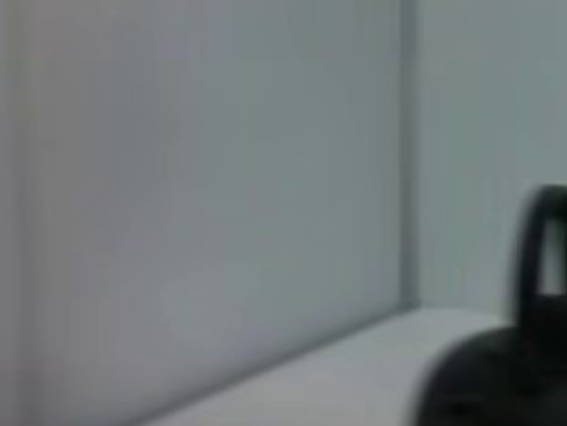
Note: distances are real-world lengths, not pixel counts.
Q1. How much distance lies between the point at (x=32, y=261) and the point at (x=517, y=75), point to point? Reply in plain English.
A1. My estimate is 42.2 cm.

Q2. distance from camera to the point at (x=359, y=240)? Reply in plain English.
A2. Depth: 87.4 cm.

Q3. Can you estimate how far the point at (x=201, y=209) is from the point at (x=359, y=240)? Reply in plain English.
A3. roughly 20.0 cm

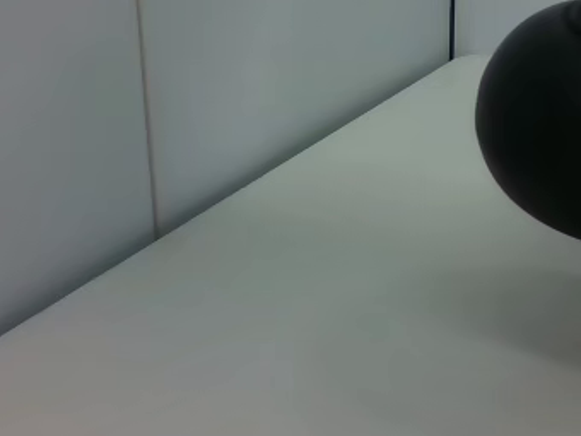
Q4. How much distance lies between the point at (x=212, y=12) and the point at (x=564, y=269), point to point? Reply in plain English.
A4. My estimate is 24.4 cm.

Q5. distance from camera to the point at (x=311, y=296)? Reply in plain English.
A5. Depth: 52.3 cm.

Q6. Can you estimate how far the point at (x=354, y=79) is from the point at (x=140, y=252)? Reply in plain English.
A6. roughly 26.7 cm

